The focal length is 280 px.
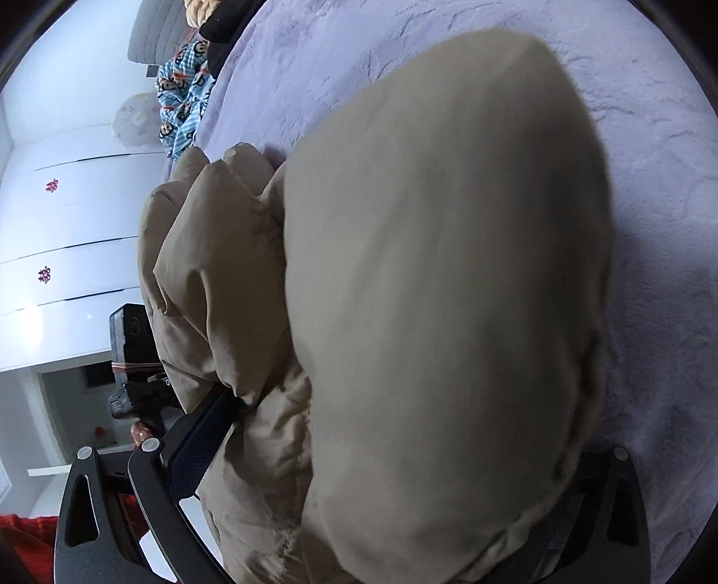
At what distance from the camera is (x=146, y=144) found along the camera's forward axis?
146.0cm

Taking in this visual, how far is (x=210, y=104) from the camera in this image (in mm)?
389

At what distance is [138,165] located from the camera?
1441 millimetres

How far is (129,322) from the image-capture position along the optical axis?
206 millimetres

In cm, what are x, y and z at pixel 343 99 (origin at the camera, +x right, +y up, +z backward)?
(-0.6, 13.5, -14.2)

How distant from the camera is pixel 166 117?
0.53m

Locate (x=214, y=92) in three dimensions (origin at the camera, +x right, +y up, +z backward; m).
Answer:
(-0.271, 0.422, -0.368)

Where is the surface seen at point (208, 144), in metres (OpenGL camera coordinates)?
(-0.304, 0.343, -0.450)

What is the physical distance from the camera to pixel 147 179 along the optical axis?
1.51 m

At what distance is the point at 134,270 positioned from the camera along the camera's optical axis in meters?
1.44

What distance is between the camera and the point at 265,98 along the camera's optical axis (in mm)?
229

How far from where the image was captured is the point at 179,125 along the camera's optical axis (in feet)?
1.84
